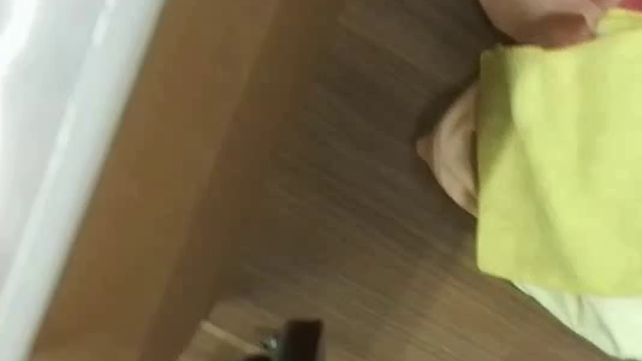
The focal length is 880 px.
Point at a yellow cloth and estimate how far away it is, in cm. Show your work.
Location: (600, 123)
Opposite edges: (602, 18), (605, 295)
Apparent size = √((605 - 602)² + (295 - 18)²) = 277 px
Physical size ≈ 17.4 cm
Distance = focal length · physical size / apparent size = 880 · 17.4 / 277 = 55.3 cm
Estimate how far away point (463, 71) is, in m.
0.61
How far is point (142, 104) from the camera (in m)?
0.36
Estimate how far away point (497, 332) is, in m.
0.68
